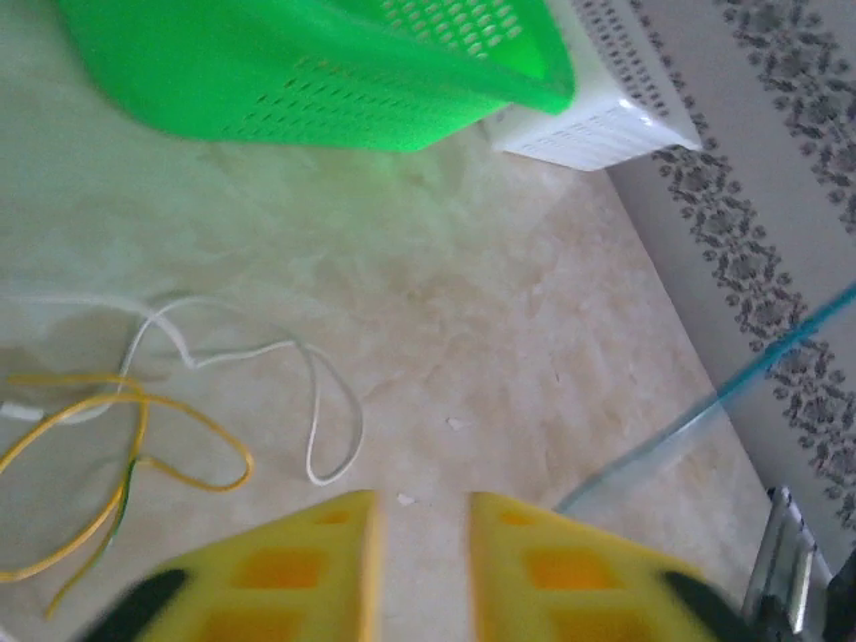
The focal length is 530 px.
Query: Say the green basket at [177, 47] slides left. Does it end up farther from the gripper?
(A) No
(B) Yes
Result: B
Query: which direction does the white basket at [625, 114] need to be dragged to reach the green basket at [177, 47], right or left?
(A) left
(B) right
Result: A
Query: Does sliding the green basket at [177, 47] across to the white basket at [625, 114] bring it closer to the camera or take it farther from the camera?
(A) farther
(B) closer
Result: A
